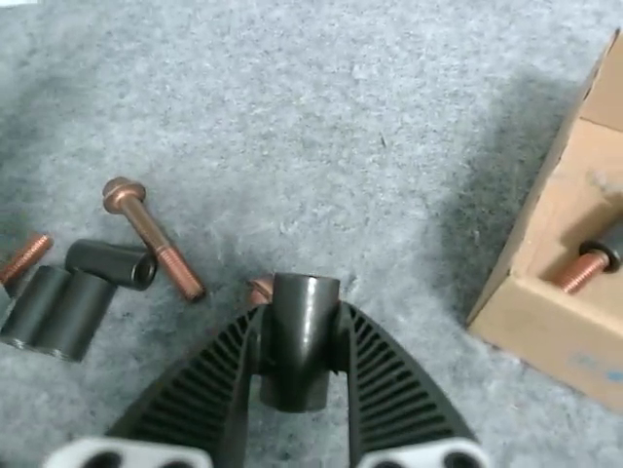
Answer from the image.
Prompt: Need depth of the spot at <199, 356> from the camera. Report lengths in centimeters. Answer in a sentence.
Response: The camera is separated from the spot at <199, 356> by 9.8 centimeters.

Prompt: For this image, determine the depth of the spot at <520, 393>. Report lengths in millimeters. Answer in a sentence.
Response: Looking through the camera, the spot at <520, 393> is about 166 millimeters away.

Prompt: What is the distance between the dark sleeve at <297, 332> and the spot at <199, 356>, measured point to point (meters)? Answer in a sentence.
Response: A straight line from the dark sleeve at <297, 332> to the spot at <199, 356> would be 0.031 meters long.

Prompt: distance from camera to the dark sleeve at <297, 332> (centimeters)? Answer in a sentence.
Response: Measured from the camera, the dark sleeve at <297, 332> is 12.2 centimeters away.

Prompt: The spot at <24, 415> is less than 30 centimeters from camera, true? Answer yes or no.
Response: yes

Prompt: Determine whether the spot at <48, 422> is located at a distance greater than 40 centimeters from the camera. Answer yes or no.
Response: no

